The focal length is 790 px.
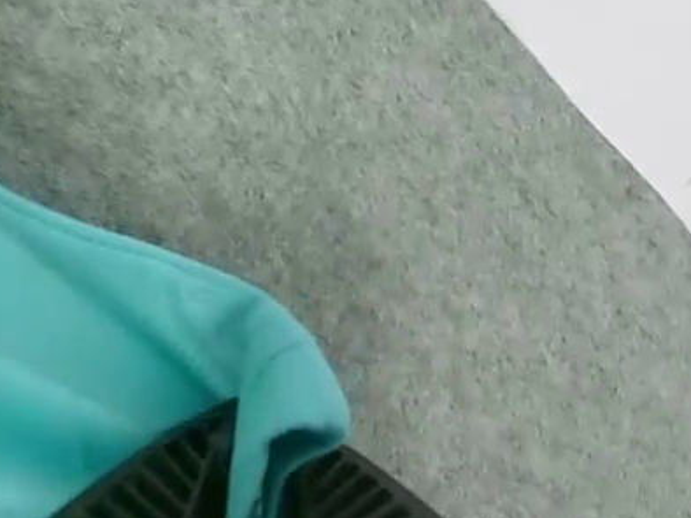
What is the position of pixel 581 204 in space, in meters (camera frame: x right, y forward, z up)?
(0.120, 0.408, 0.028)

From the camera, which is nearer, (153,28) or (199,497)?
(199,497)

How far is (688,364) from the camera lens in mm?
447

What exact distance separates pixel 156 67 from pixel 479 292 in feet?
0.564

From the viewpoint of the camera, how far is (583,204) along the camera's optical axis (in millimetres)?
409

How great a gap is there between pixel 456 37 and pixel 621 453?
222mm

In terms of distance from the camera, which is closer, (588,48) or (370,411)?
(370,411)

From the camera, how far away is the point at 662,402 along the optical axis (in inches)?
16.90

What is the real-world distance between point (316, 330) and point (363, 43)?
124 mm

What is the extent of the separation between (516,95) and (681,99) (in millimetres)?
80

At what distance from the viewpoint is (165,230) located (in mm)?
273

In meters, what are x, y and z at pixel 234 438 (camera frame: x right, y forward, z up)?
(-0.017, 0.123, -0.028)

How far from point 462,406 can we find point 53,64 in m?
0.214

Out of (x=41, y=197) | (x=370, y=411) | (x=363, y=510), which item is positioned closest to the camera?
(x=363, y=510)

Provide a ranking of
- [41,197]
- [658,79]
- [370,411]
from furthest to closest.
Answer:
[658,79] → [370,411] → [41,197]

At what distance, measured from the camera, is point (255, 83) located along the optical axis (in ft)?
0.987

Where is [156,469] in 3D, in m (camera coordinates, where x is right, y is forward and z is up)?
(-0.027, 0.111, -0.030)

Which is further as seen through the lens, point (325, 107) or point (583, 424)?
point (583, 424)

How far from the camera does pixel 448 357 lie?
345 millimetres

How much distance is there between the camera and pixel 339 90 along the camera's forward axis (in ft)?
1.066

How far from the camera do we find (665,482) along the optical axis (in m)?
0.424

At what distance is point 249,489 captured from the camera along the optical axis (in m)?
0.118

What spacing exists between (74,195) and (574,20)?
0.248m
